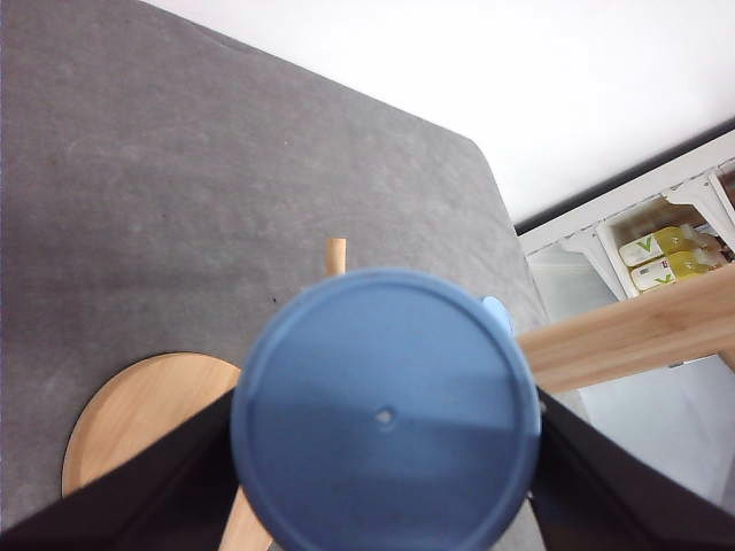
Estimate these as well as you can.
Checking: how far is the point at (690, 526) from my camera right now? No need to be exact.

0.07 metres.

what is distance of the point at (689, 148) to the camera
No need to be exact.

1.45 metres.

distance camera the point at (423, 234)
No need to be exact.

0.69 metres.

